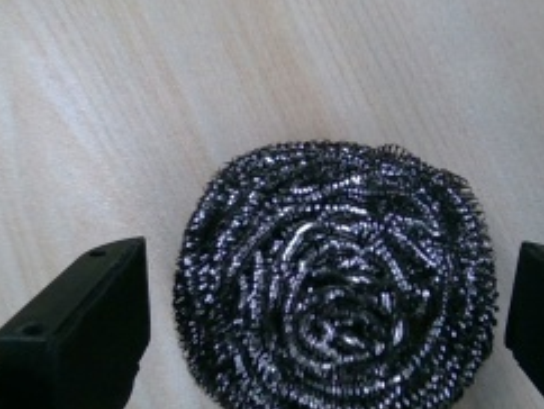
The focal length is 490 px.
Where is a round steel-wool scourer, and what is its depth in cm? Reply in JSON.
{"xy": [336, 277], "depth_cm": 8.2}
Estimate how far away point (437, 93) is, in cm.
11.8
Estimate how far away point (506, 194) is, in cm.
11.7
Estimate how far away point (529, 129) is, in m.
0.116
